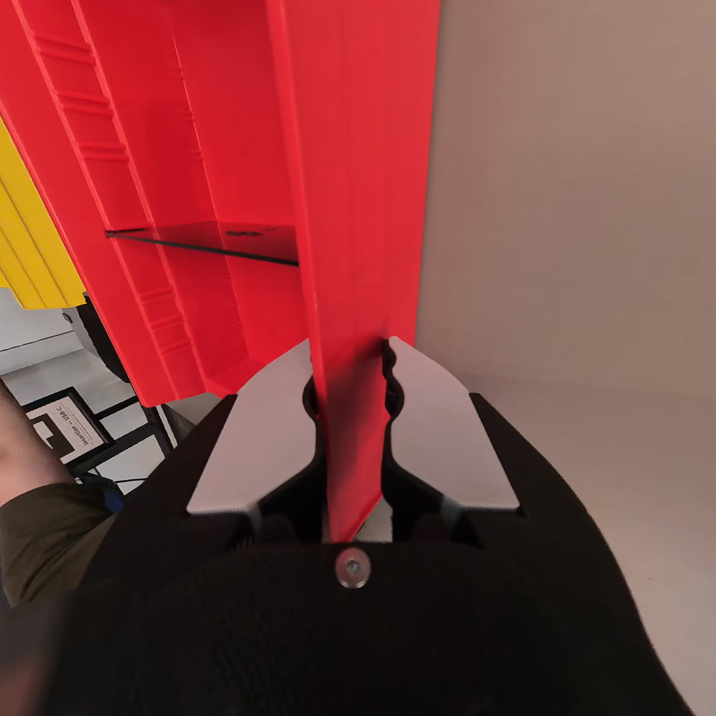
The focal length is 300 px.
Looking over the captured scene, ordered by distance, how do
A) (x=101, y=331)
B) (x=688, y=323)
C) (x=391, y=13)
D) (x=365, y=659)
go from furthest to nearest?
(x=101, y=331), (x=688, y=323), (x=391, y=13), (x=365, y=659)

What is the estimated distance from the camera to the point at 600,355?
0.14 m

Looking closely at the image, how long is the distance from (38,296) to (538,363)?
0.67 metres

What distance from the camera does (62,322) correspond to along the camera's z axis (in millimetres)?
2427

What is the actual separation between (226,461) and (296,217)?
67 millimetres

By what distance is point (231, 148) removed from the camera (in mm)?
203

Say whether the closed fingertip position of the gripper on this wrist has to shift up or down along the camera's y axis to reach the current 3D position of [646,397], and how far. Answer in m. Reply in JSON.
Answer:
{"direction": "down", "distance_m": 0.024}

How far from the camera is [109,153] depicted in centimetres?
18.8

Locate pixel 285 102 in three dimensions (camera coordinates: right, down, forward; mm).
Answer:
(-17, -61, 72)

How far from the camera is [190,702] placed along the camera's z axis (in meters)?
0.04

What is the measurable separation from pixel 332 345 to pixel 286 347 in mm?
163

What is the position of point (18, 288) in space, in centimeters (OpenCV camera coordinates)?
(-50.0, -10.3, 44.2)

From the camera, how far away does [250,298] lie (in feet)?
0.85

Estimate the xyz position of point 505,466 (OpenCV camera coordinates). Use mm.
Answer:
(35, 26, 72)

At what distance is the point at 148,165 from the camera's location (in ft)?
0.66

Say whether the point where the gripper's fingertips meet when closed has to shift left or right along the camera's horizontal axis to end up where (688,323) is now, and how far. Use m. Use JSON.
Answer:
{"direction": "right", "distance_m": 0.129}

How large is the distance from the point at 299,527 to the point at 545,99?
7.86 inches

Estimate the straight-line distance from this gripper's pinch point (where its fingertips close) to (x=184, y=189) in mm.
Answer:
189

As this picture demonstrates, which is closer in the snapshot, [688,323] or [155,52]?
[688,323]

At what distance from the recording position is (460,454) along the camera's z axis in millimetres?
75

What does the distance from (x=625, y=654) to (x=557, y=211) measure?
13.9 centimetres

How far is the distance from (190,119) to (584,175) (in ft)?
0.81

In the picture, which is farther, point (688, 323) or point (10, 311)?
point (10, 311)

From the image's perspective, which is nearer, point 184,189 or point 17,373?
point 184,189

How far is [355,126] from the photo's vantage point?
0.296 ft

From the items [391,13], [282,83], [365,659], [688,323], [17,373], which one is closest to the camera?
[365,659]

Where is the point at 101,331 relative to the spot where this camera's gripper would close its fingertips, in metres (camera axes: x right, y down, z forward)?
(-0.503, -0.046, 0.446)
